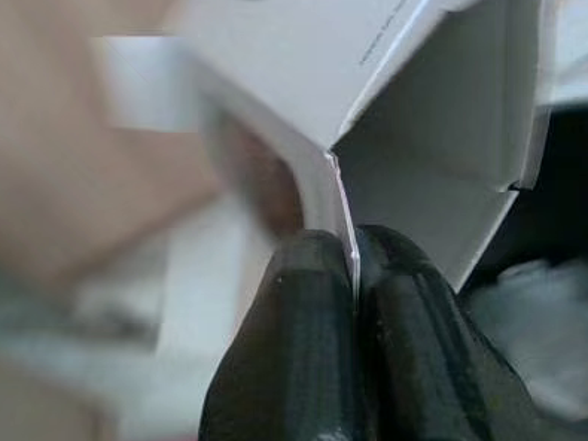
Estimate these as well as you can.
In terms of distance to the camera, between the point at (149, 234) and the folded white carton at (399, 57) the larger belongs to the point at (149, 234).
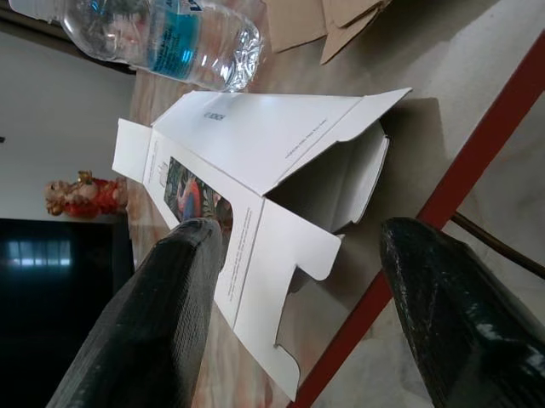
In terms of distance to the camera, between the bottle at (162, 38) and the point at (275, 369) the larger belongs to the bottle at (162, 38).
